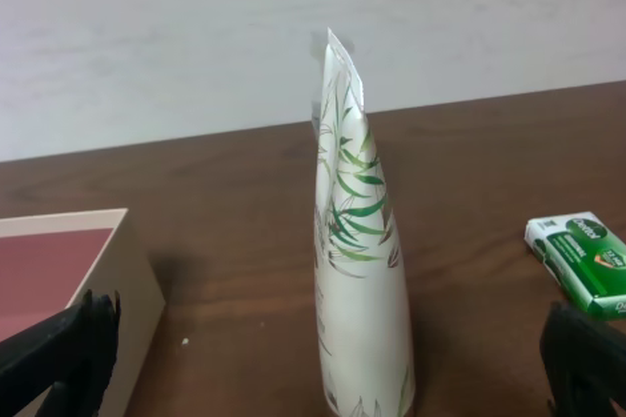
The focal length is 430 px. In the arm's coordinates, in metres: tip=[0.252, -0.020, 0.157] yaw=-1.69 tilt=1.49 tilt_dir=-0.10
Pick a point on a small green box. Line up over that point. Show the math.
Small green box: pixel (597, 264)
Where the gripper would land: below the image
Gap right in the image ~ 0.162 m
Gap up in the image ~ 0.160 m
Image right, in the arm's axes = (cos(yaw), sin(yaw)) = (cos(-1.69), sin(-1.69)) = (-0.119, -0.993)
Image up, in the arm's axes = (-sin(yaw), cos(yaw)) = (0.993, -0.119)
Move = gap right * image right + gap up * image up = 0.162 * (-0.119, -0.993) + 0.160 * (0.993, -0.119) = (0.140, -0.180) m
Goal = tip + move = (0.252, -0.020) + (0.140, -0.180) = (0.392, -0.200) m
Length of the move = sqrt(0.140**2 + (-0.180)**2) = 0.228 m
Lined up to begin with (within 0.02 m)? 0.228 >= 0.02, so no
